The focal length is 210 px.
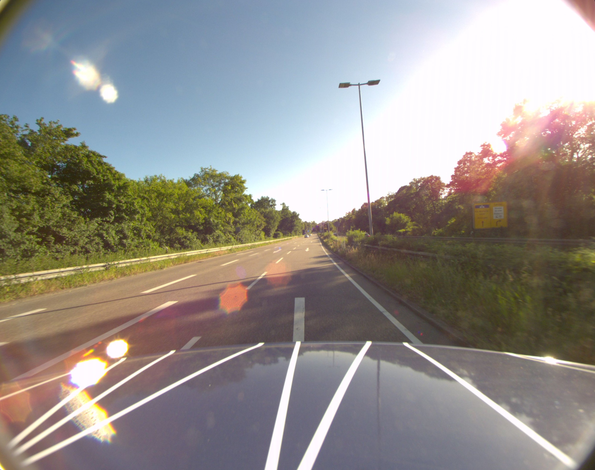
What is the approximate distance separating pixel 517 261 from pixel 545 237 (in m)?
17.0

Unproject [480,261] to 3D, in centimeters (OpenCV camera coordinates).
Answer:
(407, 54, 467)

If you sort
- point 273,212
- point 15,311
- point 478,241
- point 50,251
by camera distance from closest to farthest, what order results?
point 15,311, point 50,251, point 478,241, point 273,212

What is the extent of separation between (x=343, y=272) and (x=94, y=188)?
1607 cm

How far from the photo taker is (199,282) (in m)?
8.36

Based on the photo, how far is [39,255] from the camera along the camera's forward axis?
9536 mm

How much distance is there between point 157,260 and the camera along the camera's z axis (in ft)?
40.3

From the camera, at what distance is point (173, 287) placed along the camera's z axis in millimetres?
7621

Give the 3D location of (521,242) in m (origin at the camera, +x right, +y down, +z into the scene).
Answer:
(14.87, 0.34, 13.92)

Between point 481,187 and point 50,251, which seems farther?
point 481,187

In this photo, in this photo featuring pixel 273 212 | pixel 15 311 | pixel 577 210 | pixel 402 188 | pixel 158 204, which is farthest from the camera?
pixel 402 188

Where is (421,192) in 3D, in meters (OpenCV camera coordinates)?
(38.69, -14.01, 65.96)

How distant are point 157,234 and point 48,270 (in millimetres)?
14522

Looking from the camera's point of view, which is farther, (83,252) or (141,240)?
(141,240)

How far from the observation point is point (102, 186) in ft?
43.1

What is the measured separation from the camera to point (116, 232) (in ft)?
48.1

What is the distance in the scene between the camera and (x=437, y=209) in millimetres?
74065

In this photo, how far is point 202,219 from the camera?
80.1 feet

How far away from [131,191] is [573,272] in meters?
19.4

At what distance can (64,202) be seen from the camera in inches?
446

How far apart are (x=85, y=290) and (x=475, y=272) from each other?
12678 millimetres

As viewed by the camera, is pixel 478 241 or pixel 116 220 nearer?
pixel 116 220

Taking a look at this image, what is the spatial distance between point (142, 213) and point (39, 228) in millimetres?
6788
